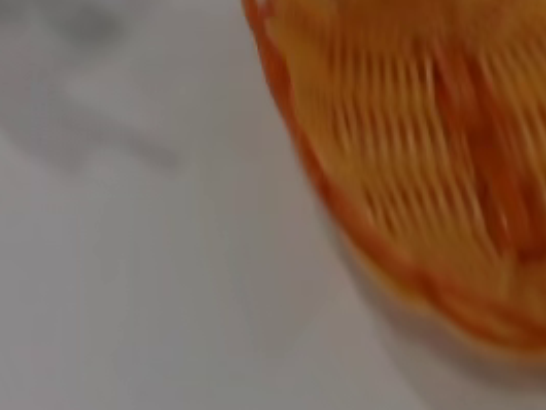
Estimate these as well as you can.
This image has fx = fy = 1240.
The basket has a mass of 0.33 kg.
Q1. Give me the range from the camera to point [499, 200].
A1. 12.3 inches

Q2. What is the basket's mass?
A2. 0.33 kg

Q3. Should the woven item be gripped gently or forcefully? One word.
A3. Gently

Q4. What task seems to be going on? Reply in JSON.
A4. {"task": "moving toward or handling a woven basket"}

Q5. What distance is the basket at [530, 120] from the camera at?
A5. 13.0 inches

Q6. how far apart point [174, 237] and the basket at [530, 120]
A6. 3.9 inches

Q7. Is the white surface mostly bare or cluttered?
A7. Mostly bare

